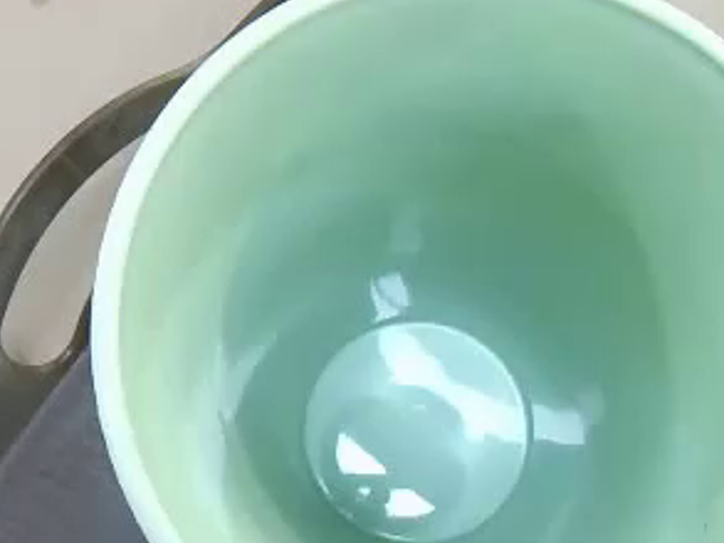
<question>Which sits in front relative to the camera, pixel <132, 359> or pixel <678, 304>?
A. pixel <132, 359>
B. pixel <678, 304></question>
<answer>A. pixel <132, 359></answer>
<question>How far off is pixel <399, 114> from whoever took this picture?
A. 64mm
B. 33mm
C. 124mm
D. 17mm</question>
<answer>C. 124mm</answer>
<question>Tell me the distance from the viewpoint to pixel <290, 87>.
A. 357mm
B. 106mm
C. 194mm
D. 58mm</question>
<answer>B. 106mm</answer>
